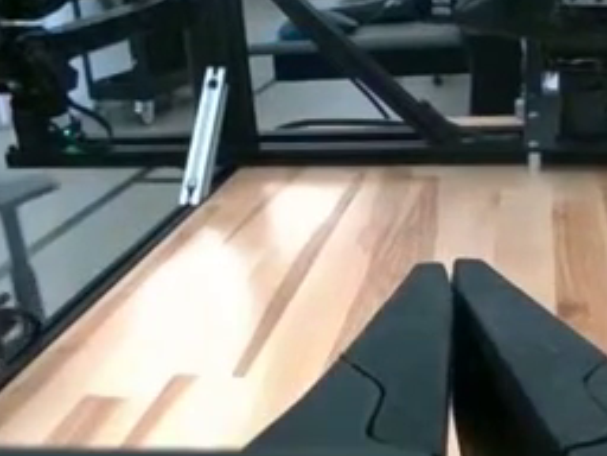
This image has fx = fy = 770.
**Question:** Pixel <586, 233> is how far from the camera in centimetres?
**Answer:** 54.9 centimeters

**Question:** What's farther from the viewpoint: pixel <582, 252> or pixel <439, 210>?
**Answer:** pixel <439, 210>

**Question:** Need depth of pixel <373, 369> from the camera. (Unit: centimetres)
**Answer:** 7.3 centimeters

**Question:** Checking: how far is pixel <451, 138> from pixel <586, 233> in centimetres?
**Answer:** 22.7 centimeters

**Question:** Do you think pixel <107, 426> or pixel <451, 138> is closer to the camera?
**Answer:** pixel <107, 426>

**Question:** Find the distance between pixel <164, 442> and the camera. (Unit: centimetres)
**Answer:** 39.9 centimeters

